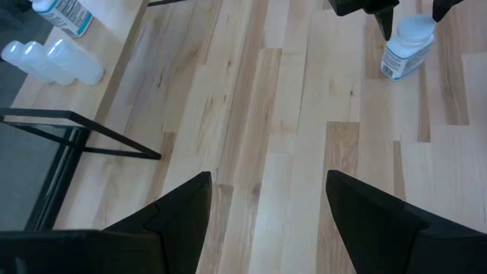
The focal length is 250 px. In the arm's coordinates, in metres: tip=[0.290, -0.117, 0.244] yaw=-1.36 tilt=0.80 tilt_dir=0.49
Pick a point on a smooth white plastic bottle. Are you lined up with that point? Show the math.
Smooth white plastic bottle: at (12, 52)
Spot straight below the gripper: (306, 226)
Gap right in the picture ≈ -0.359 m
Gap up in the picture ≈ 0.220 m
Picture right, in the arm's axes = (cos(yaw), sin(yaw)) = (cos(-1.36), sin(-1.36)) = (0.209, -0.978)
Picture up, in the arm's axes = (-sin(yaw), cos(yaw)) = (0.978, 0.209)
Move = gap right * picture right + gap up * picture up = -0.359 * (0.209, -0.978) + 0.220 * (0.978, 0.209) = (0.140, 0.397) m
New position = tip + move = (0.290, -0.117) + (0.140, 0.397) = (0.430, 0.280) m
Distance to move = sqrt(0.140^2 + 0.397^2) = 0.421 m
Lined up (within 0.02 m)? 0.421 >= 0.02, so no
